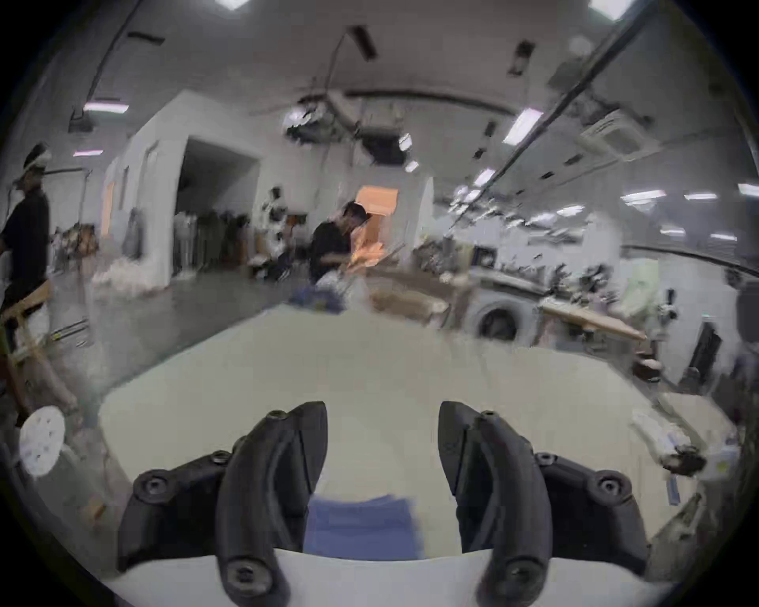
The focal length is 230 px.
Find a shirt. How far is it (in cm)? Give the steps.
Pixel: (328, 239)
Edges: (309, 270), (341, 230)
Size in the image = √((341 - 309)² + (270 - 230)²) = 51 px
True size ≈ 42.9 cm
Distance = focal length × true size / size in the image = 230 × 42.9 / 51 = 193.5 cm
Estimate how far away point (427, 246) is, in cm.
187.0
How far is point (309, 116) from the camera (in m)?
4.148
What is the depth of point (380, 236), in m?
6.661
